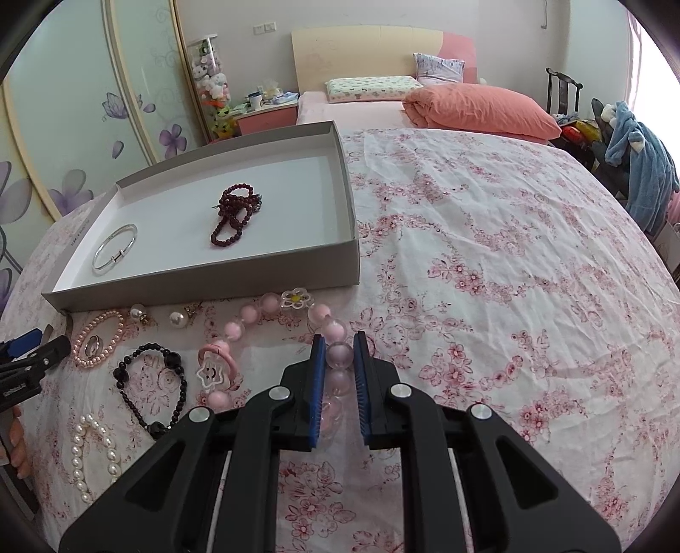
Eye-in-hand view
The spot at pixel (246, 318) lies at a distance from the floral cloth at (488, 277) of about 149 mm.
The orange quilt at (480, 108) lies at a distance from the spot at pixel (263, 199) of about 1066 mm.
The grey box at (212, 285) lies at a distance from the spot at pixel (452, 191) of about 204 mm.
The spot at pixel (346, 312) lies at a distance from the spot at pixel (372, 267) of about 35 mm.
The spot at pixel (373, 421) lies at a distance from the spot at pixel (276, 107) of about 1963 mm.
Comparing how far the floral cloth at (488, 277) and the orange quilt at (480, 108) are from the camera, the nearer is the floral cloth.
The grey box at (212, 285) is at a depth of 139 mm.
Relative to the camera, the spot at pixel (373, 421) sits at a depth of 65 mm.
